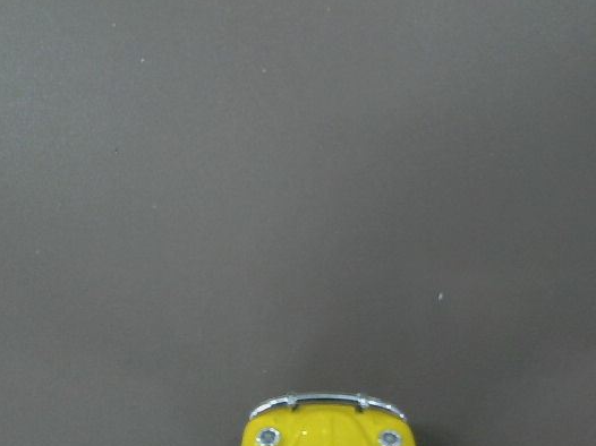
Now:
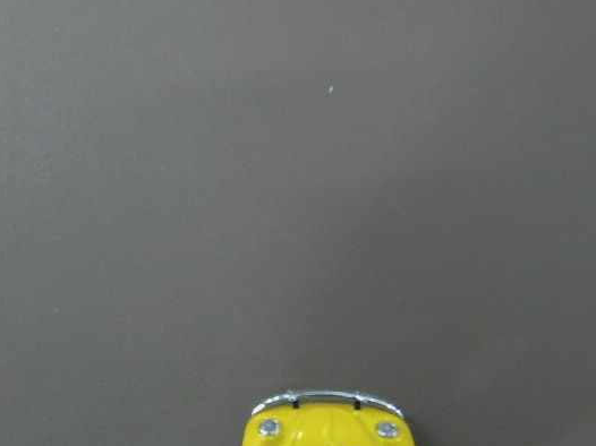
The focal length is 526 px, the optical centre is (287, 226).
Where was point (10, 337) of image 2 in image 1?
out of view
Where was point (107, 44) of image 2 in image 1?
[200, 236]
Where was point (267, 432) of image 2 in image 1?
moved
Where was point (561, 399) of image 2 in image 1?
out of view
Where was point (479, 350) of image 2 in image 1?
out of view
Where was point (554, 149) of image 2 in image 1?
out of view
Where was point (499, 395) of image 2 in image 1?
out of view
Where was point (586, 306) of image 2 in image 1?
out of view
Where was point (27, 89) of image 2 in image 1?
[116, 282]
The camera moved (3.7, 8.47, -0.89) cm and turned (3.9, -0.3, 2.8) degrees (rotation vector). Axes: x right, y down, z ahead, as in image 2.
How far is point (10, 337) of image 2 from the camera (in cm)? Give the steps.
In image 1: out of view, so can't triangulate
Depth by eye ≈ 17.6 cm
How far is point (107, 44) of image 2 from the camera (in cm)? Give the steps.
In image 1: (200, 236)
Lens distortion: small
Corrected for the turn = (200, 236) rotated by (-3.9, 0.3, -2.8) degrees = (204, 276)
Parallax in y = 276 - 44 = 232 px
Pixels from centre = 276 - 226 = 50 px
Depth = (focal length * move down - pixels from centre * move ahead) / parallax = (526 * 8.47 - 50 * (-0.89)) / 232 = (4455.22 - (-44.5)) / 232 = 4499.72 / 232 = 19.4 cm
